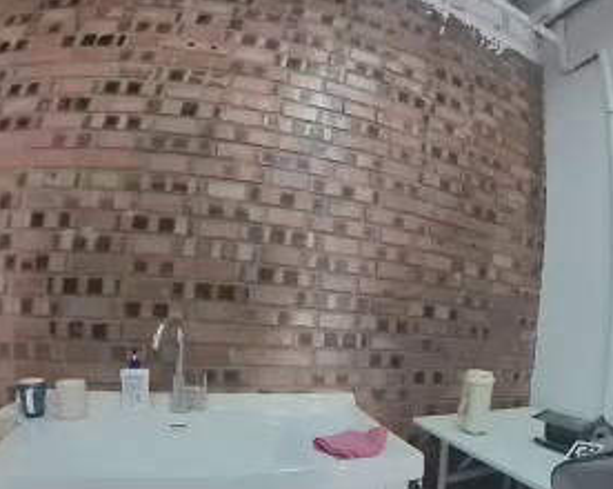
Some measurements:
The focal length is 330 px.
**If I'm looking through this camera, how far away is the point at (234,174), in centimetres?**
110.0 centimetres

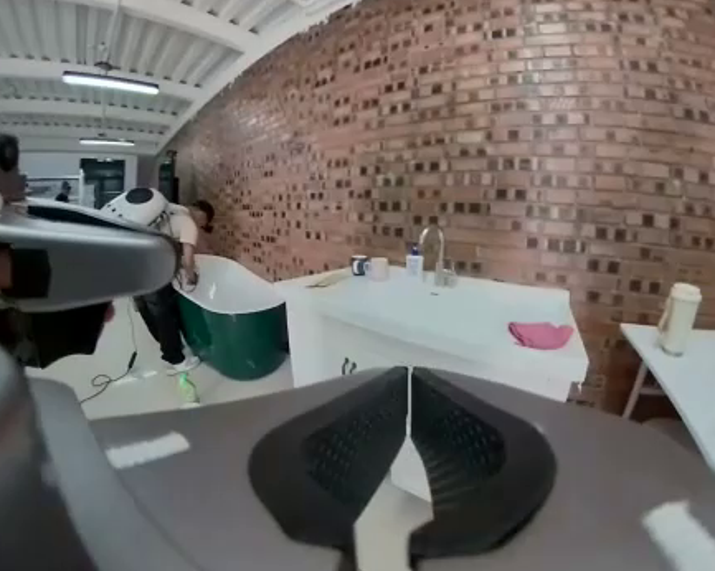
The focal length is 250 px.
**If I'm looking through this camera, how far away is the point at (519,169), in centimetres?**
74.5 centimetres

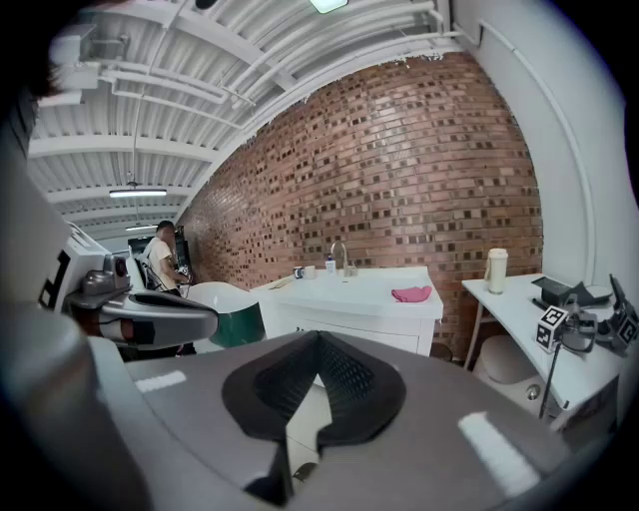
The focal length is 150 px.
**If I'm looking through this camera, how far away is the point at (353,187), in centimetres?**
98.6 centimetres

